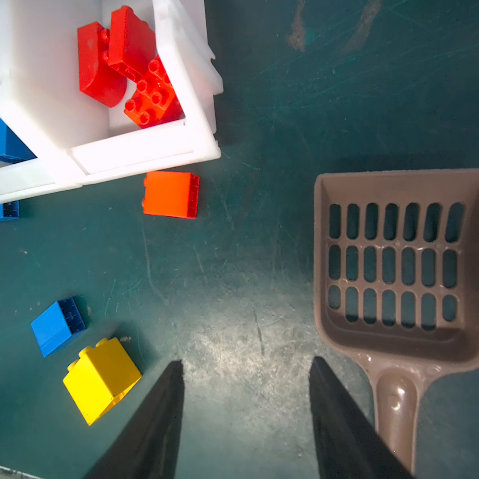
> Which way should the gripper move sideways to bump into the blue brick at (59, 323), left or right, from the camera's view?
left
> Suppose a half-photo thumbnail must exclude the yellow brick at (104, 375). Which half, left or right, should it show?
right
